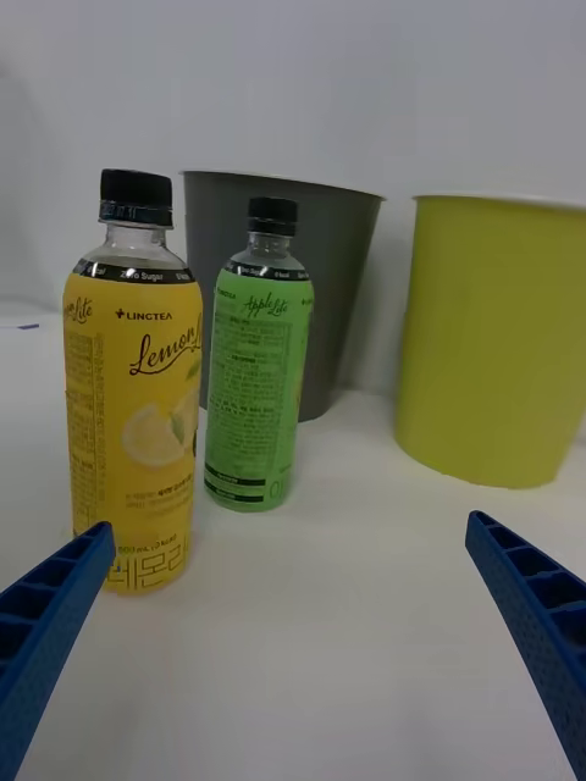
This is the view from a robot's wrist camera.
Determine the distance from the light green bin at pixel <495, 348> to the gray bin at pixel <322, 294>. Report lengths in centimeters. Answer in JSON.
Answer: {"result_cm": 15.8}
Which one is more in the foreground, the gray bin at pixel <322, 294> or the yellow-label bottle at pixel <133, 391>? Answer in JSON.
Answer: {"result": "yellow-label bottle"}
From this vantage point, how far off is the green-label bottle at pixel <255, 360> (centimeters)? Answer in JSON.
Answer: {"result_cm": 29.5}
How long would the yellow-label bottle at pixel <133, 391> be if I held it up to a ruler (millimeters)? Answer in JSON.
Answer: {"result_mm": 206}
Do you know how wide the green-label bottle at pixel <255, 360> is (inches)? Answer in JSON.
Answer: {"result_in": 2.5}
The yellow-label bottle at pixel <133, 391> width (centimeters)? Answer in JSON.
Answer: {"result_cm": 6.1}
